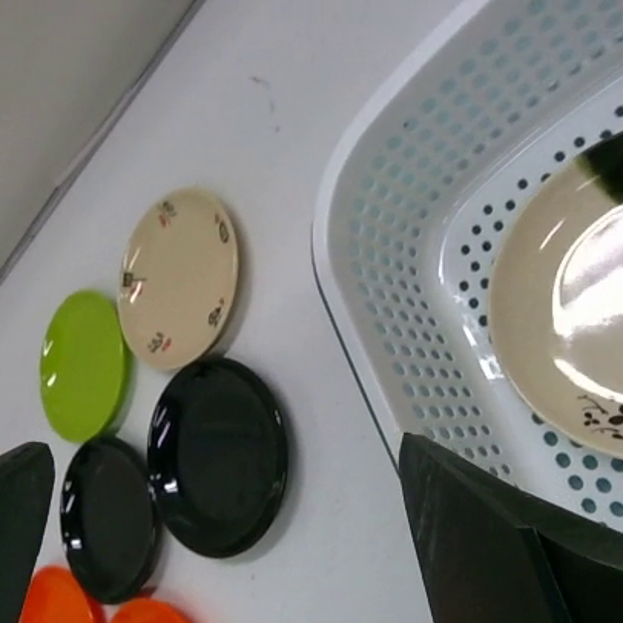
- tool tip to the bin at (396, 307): 0.20 m
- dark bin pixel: can't see any dark bin
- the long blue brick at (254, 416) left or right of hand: long blue brick not visible
